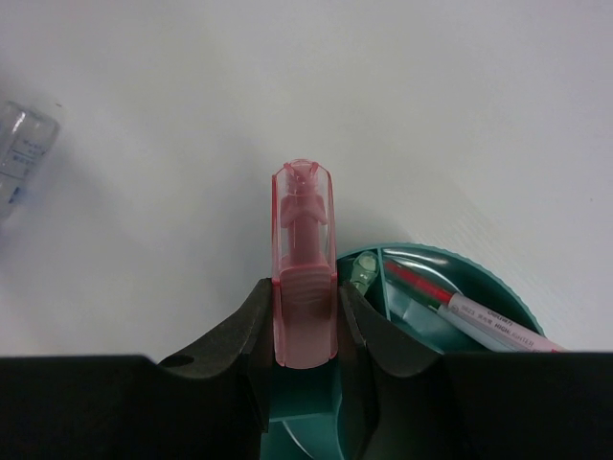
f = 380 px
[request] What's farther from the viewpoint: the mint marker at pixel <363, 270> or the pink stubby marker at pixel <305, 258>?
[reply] The mint marker.
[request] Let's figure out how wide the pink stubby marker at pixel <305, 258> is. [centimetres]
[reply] 2.3 centimetres.
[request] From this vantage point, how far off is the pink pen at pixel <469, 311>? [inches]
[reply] 7.3 inches.
